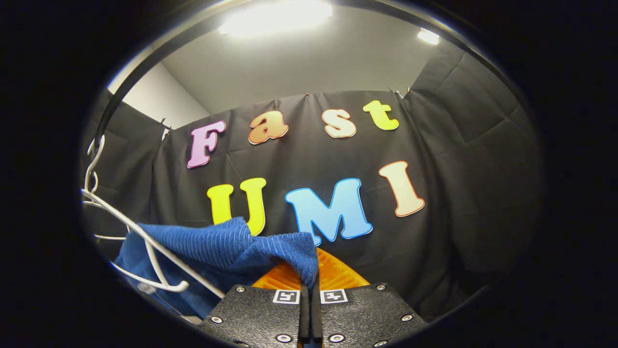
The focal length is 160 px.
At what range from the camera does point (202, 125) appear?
86.5 cm

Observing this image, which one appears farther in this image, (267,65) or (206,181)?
(267,65)

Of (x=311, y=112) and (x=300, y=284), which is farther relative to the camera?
(x=311, y=112)

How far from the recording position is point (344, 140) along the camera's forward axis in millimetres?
783

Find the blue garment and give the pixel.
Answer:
(227,251)

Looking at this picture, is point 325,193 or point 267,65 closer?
point 325,193

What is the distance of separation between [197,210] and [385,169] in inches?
38.06

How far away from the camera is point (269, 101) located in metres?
0.936

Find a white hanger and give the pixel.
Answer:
(149, 241)

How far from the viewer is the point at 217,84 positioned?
5.522ft

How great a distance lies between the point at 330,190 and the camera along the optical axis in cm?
68.9

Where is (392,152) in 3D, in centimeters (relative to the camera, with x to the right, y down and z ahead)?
(43.7, -15.3, 73.2)

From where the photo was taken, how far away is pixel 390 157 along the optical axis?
0.724 metres

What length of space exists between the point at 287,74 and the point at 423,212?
250.4 centimetres

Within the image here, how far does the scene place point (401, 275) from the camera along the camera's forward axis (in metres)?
0.505

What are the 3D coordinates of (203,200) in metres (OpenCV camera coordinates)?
(-0.538, 0.132, 0.643)

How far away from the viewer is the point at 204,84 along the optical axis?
158.8 centimetres

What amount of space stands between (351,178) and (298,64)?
2124mm

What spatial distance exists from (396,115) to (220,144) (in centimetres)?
113.2
